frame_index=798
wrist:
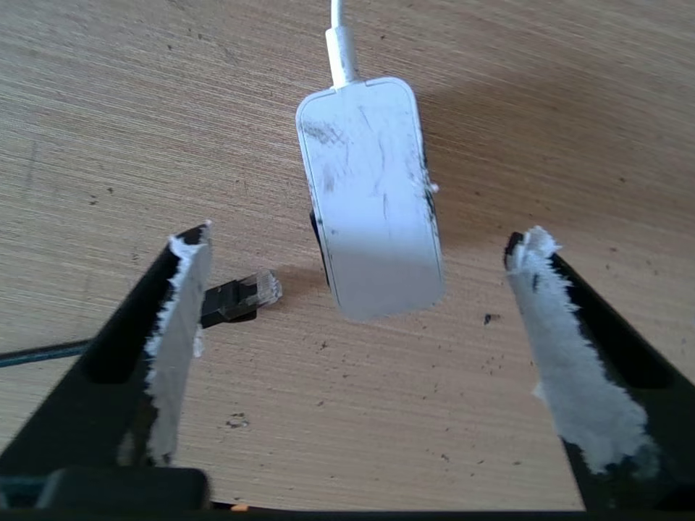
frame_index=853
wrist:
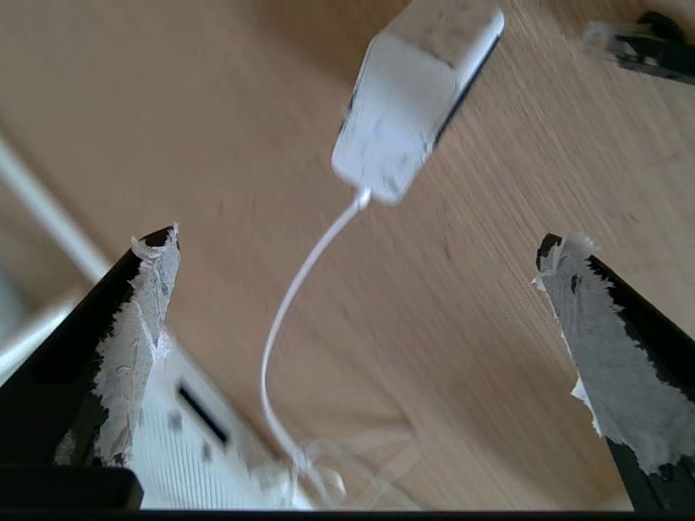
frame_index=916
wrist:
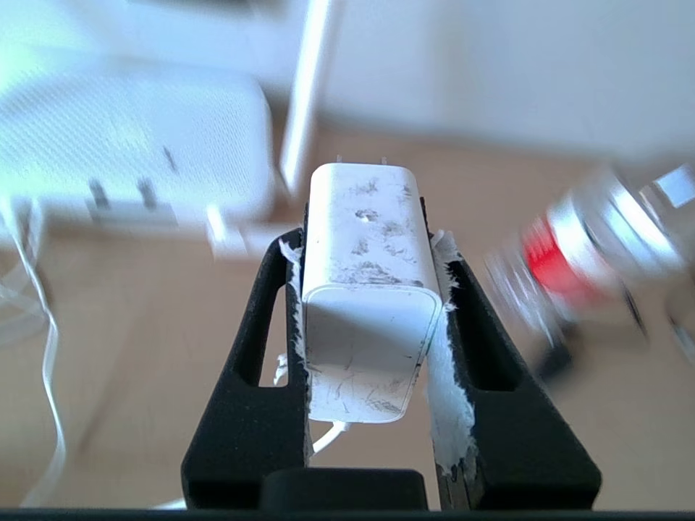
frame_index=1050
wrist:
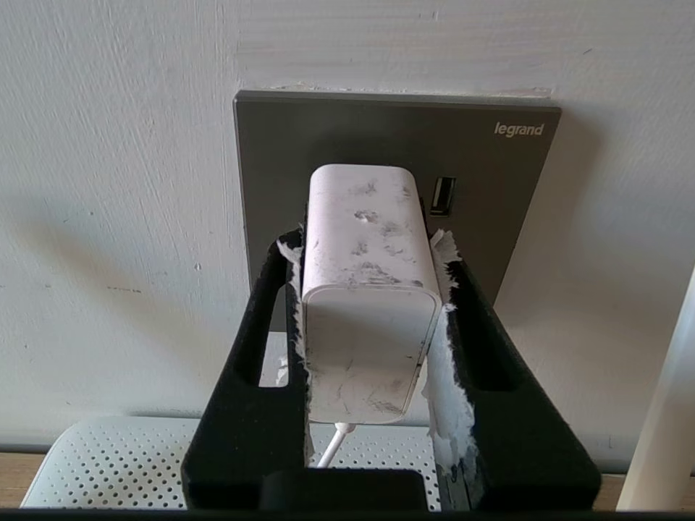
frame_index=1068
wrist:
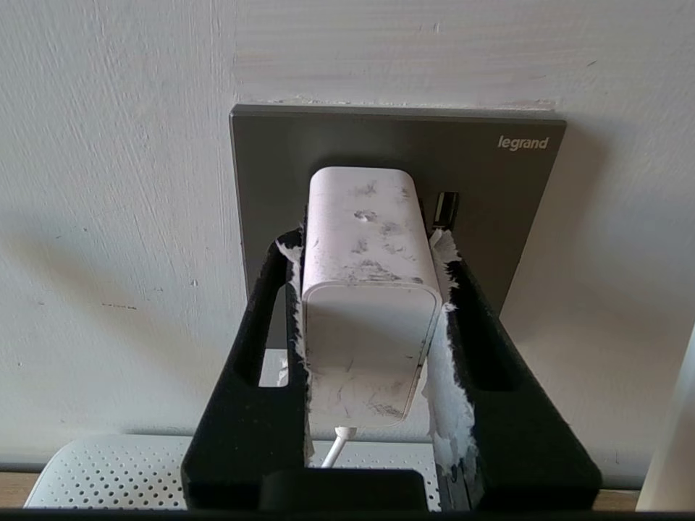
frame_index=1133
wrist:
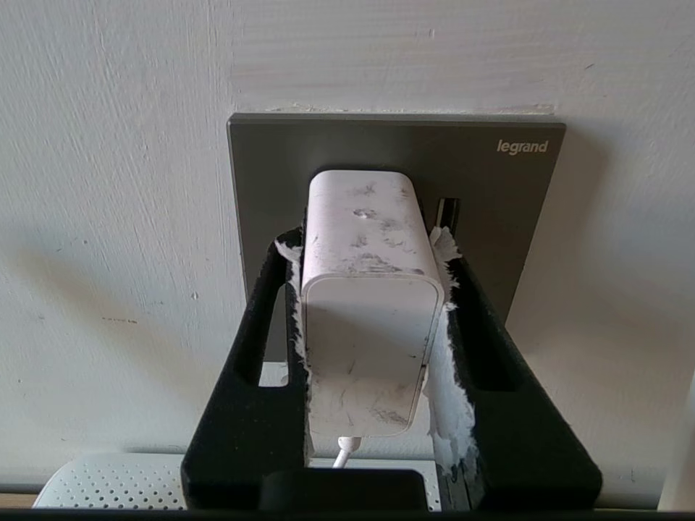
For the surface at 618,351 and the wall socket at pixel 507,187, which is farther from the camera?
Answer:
The surface at 618,351
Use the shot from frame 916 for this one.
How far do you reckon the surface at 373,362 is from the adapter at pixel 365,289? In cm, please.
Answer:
2.5 centimeters
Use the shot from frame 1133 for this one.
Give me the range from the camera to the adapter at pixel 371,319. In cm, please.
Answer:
10.1 centimeters
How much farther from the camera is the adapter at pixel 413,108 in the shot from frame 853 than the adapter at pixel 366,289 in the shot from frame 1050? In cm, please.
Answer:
3.9 centimeters
